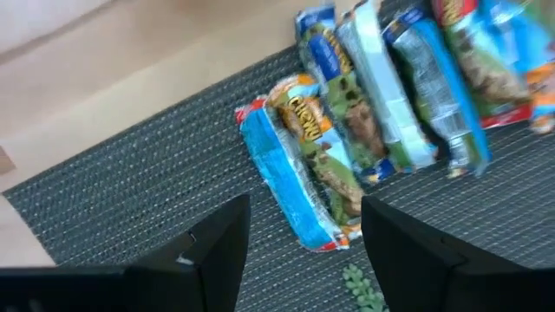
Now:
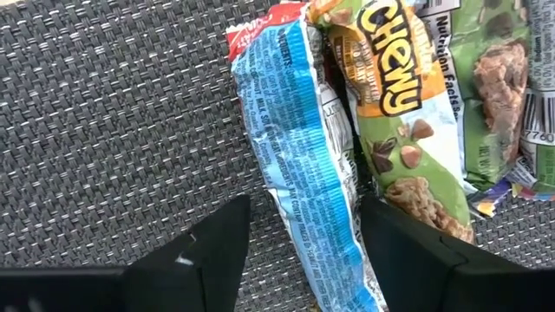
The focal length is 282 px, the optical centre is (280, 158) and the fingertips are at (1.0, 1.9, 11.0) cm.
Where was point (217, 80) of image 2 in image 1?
[233, 135]
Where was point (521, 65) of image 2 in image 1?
[366, 110]
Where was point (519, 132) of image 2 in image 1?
[379, 139]
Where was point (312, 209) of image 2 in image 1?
[284, 185]
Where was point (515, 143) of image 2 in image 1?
[377, 145]
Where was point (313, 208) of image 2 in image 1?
[284, 185]
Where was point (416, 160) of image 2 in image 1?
[326, 160]
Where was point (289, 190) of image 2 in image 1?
[273, 179]
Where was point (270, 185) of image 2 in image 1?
[264, 177]
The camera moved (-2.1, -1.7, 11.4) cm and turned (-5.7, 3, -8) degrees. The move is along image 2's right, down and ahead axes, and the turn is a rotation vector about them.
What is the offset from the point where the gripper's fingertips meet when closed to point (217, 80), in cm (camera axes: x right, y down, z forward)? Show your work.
Same point in image 1: (233, 135)
Lens distortion: small
Without the rotation = (233, 135) rotated by (5.7, -3, 8) degrees = (223, 99)
Disparity in y = 99 − 80 = 19 px
Pixels from centre = 99 − 158 = -59 px
Depth = (focal length × move down − pixels from centre × move ahead) / disparity = (282 × (-1.7) − (-59) × 11.4) / 19 = (-479.4 − (-672.6)) / 19 = 193.2 / 19 = 10.2 cm
Right of the camera = (x − centre x) × depth / focal length = (217 − 280) × 10.2 / 282 = -2.3 cm
Down from the camera = (y − centre y) × depth / focal length = (80 − 158) × 10.2 / 282 = -2.8 cm
Offset = (right, down, depth) − fingertips = (-2.3, -2.8, 10.2) − (1.0, 1.9, 11.0) = (-3.3, -4.7, -0.8) cm
If I closed now, would that point be between the fingertips? no
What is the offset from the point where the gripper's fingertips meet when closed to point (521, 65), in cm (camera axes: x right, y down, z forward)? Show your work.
Same point in image 1: (366, 110)
Lens distortion: small
Without the rotation = (366, 110) rotated by (5.7, -3, 8) degrees = (359, 93)
Disparity in x = 359 − 521 = -162 px
Pixels from centre = 359 − 280 = 79 px
Depth = (focal length × move right − pixels from centre × move ahead) / disparity = (282 × (-2.1) − 79 × 11.4) / (-162) = (-592.2 − 900.6) / (-162) = -1492.8 / (-162) = 9.2 cm
Right of the camera ≈ 8.0 cm
Down from the camera ≈ -3.1 cm
Offset = (right, down, depth) − fingertips = (8.0, -3.1, 9.2) − (1.0, 1.9, 11.0) = (7.0, -5.0, -1.8) cm
If I closed now, would that point be between the fingertips? no
